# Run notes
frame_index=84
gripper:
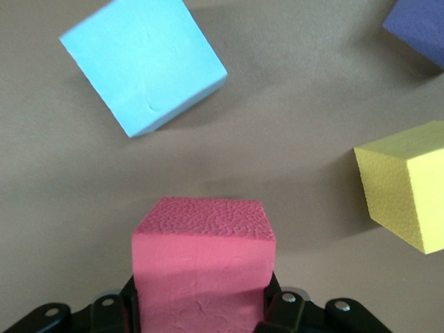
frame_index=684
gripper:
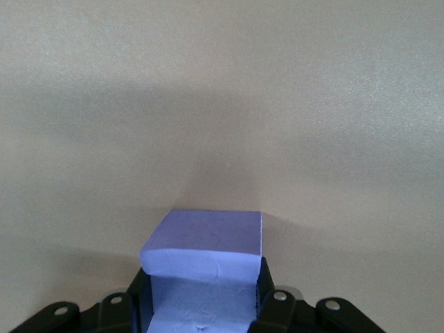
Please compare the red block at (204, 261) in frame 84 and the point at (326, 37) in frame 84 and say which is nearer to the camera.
the red block at (204, 261) in frame 84

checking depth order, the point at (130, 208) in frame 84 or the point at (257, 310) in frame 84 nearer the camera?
the point at (257, 310) in frame 84

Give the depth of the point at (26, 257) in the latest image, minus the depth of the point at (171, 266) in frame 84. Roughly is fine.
92 mm

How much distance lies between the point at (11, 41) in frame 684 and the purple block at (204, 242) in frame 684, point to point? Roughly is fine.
around 172 mm

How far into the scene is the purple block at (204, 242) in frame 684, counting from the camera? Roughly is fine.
around 137 mm

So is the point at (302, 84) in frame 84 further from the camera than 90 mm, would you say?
yes

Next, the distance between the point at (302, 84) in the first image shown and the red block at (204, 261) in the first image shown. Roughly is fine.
around 145 mm

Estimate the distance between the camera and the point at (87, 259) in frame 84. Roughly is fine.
around 221 mm

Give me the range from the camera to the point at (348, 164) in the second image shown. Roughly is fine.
around 170 mm

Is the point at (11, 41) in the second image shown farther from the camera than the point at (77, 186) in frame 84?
no

